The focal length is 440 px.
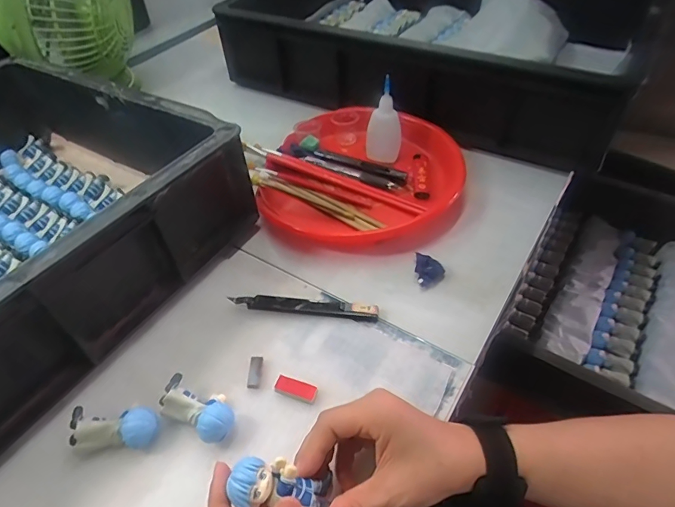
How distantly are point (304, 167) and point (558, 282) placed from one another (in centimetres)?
44.2

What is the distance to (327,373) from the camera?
14.67 inches

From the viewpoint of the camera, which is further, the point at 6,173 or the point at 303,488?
the point at 6,173

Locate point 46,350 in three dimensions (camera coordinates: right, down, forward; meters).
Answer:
(-0.228, 0.076, 0.345)

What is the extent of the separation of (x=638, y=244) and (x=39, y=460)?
0.862 m

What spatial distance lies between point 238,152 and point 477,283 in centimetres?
27.4

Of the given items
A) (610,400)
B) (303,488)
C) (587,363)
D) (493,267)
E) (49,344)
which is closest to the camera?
(303,488)

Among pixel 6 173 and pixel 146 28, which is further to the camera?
pixel 146 28

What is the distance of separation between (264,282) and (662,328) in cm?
56.8

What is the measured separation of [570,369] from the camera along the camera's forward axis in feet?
1.748

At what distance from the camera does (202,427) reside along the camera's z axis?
32.3 cm

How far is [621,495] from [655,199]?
632 mm

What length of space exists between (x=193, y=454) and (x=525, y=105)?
1.740 ft

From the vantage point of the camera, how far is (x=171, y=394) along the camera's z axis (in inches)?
13.37

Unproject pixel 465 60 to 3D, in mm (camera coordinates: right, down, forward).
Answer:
(149, -225, 513)

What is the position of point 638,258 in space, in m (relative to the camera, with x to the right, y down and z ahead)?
(0.491, 0.008, 0.721)

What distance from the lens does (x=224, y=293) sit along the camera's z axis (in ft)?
1.415

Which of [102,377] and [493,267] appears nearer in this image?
[102,377]

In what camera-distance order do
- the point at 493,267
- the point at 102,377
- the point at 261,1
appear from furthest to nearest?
the point at 261,1
the point at 493,267
the point at 102,377

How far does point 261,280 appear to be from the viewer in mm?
454

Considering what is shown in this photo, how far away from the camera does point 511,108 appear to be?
56.9cm

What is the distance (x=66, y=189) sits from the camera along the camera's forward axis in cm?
54.1

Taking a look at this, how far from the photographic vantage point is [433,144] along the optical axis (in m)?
0.570
